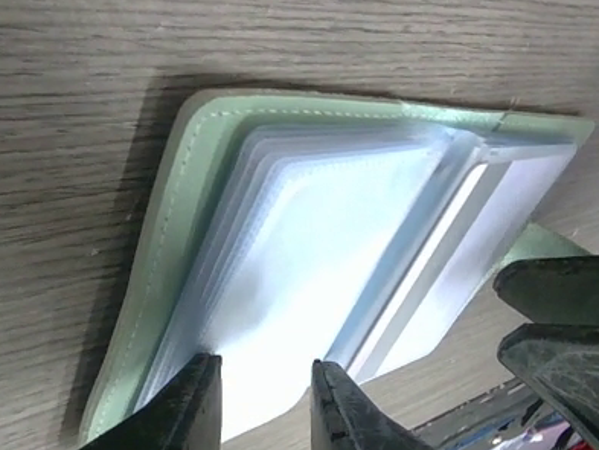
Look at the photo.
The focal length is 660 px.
> Looking at this photo, what's the depth of pixel (159,246)?
Along the camera's viewing axis, pixel (159,246) is 0.121 meters out.
> How far away from the viewer does pixel (6,365) sit?
The distance between the camera and pixel (6,365) comes out to 0.127 meters.
> Taking depth into account, what's the distance between pixel (458,426) and pixel (531,345)?
distance from pixel (458,426) to pixel (531,345) is roughly 0.226 meters
> Which of these two is further from the camera: pixel (458,426), pixel (89,225)?
For pixel (458,426) versus pixel (89,225), the deeper object is pixel (458,426).
> Can you tell how far pixel (11,95) is from the camera?
The camera sees pixel (11,95) at a depth of 0.094 meters.
> dist pixel (89,225) to pixel (159,246)?
As the crow flies, pixel (89,225) to pixel (159,246) is 0.013 meters.
> Between pixel (531,345) and pixel (288,183), which is at greater depth?
Of pixel (531,345) and pixel (288,183), the more distant from the viewpoint is pixel (531,345).
> What distance is there between pixel (11,95) and pixel (288,183)?
Measured point to point, pixel (11,95) and pixel (288,183) are 0.049 meters apart.
